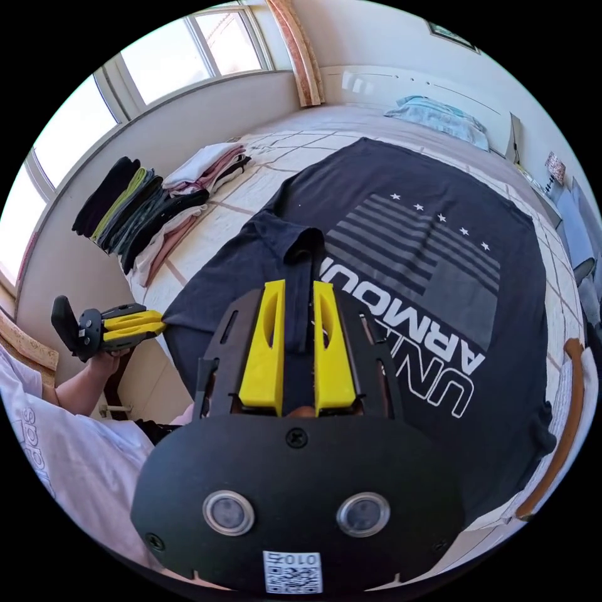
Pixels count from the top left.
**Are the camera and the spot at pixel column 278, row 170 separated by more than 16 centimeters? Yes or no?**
yes

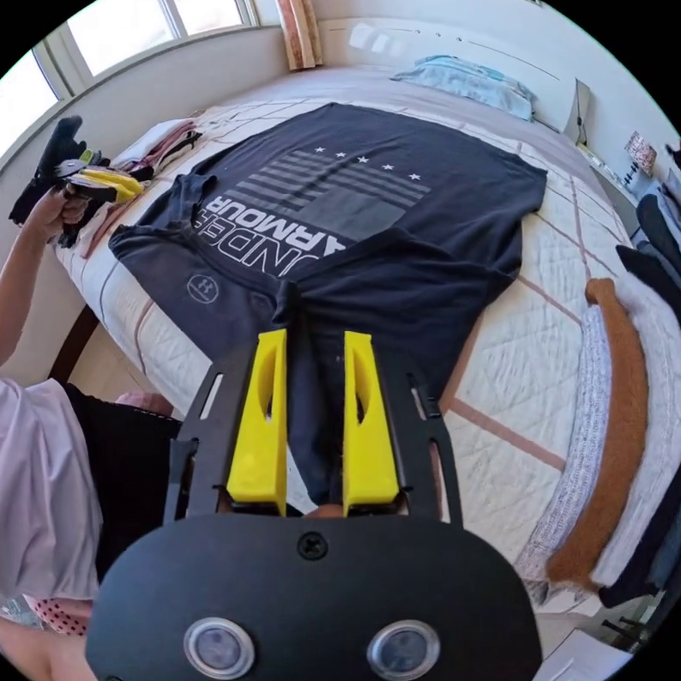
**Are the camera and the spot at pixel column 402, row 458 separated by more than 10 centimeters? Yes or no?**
no

